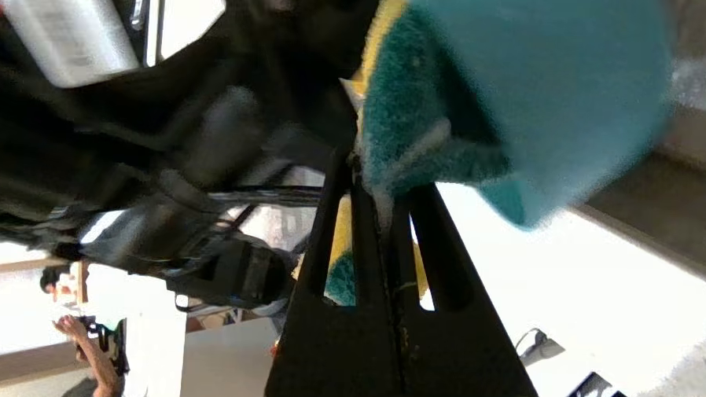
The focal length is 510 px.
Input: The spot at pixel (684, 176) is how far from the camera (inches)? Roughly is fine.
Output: 19 in
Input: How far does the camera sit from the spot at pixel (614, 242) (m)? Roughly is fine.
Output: 0.34 m
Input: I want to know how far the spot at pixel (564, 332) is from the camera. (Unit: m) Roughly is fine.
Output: 0.38 m
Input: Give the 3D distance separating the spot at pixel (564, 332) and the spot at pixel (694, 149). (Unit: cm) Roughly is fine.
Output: 24 cm
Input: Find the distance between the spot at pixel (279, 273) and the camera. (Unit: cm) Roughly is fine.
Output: 59 cm
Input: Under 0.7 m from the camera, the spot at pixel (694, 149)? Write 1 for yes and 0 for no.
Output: 1
